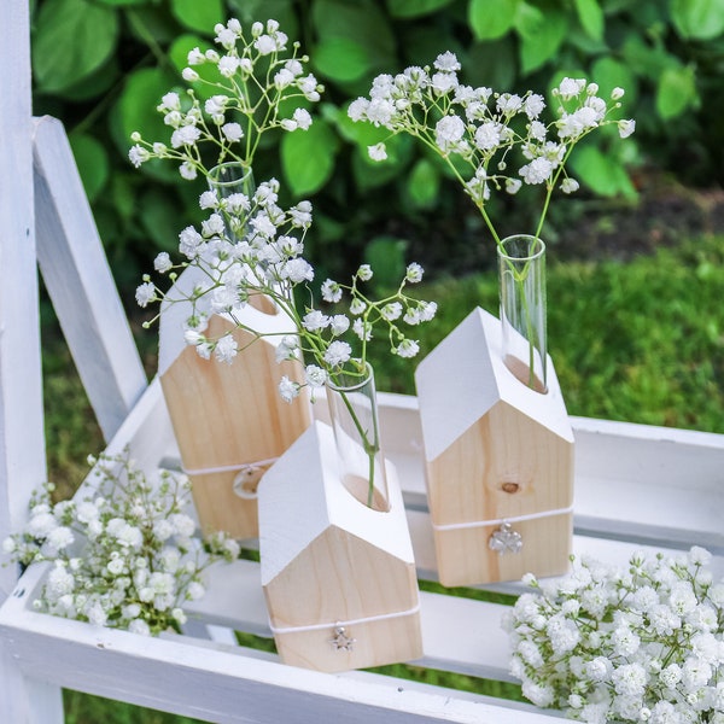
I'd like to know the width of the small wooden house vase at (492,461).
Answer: 7.0cm
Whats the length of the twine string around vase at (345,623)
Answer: 7.0cm
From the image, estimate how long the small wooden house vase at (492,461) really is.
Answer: 12.6cm
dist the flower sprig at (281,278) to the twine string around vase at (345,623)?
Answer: 17.2cm
